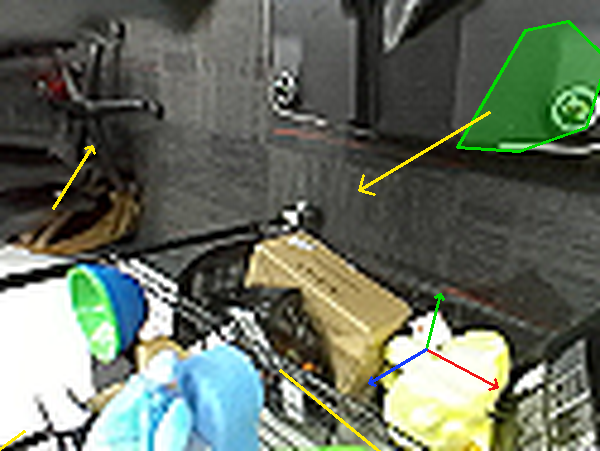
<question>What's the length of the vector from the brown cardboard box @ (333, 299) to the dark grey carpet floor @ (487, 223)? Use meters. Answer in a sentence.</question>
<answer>The Euclidean distance from the brown cardboard box @ (333, 299) to the dark grey carpet floor @ (487, 223) measures 0.4 metres.</answer>
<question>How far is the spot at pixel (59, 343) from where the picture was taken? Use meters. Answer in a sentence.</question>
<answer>From the viewpoint of this photo, the spot at pixel (59, 343) is 1.3 metres away.</answer>
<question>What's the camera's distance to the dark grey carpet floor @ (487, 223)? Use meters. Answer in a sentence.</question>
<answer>The estimated depth of the dark grey carpet floor @ (487, 223) from the camera is 0.9 metres.</answer>
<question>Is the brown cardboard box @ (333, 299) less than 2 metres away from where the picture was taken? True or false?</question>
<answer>true</answer>
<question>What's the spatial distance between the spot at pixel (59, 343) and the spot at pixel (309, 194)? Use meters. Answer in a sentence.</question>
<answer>The distance separating the spot at pixel (59, 343) and the spot at pixel (309, 194) is roughly 0.8 metres.</answer>
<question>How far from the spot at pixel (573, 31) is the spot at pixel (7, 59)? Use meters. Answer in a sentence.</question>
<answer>The direct distance between the spot at pixel (7, 59) and the spot at pixel (573, 31) works out to 1.5 metres.</answer>
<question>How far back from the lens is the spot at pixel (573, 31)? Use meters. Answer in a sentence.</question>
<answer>The estimated depth of the spot at pixel (573, 31) from the camera is 0.5 metres.</answer>
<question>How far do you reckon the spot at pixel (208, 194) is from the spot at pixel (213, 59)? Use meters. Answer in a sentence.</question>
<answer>As the crow flies, the spot at pixel (208, 194) to the spot at pixel (213, 59) is 0.5 metres.</answer>
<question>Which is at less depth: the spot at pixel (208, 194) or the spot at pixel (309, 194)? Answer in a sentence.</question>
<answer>Between the spot at pixel (208, 194) and the spot at pixel (309, 194), the one closer to the camera is the spot at pixel (309, 194).</answer>
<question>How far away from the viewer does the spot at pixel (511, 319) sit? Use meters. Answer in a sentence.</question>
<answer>Measured from the camera, the spot at pixel (511, 319) is 0.7 metres away.</answer>
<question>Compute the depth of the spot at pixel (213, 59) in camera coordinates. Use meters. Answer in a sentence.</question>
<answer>The distance between the lens and the spot at pixel (213, 59) is 1.4 metres.</answer>
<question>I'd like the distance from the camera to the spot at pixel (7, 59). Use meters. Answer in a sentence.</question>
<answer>From the viewpoint of this photo, the spot at pixel (7, 59) is 1.3 metres away.</answer>
